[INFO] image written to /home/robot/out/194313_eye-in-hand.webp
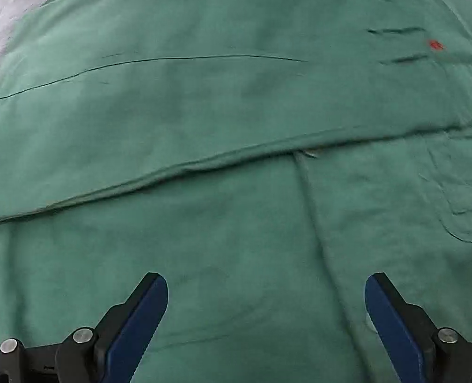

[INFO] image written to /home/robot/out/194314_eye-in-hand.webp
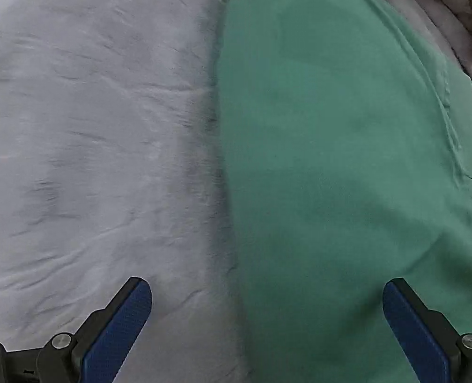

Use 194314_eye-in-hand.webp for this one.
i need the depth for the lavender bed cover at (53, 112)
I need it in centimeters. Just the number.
9.4

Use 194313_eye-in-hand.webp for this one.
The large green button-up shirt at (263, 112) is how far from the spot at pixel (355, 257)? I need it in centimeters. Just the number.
9.9

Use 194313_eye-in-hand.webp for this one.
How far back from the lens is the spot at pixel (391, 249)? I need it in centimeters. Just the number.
14.9

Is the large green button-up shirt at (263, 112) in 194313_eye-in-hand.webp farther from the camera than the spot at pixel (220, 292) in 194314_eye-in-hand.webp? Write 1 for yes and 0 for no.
1

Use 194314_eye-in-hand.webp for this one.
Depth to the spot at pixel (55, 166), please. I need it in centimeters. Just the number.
9.2

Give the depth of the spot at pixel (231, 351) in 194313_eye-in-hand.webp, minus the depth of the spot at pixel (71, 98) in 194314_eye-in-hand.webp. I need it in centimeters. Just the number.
3.8

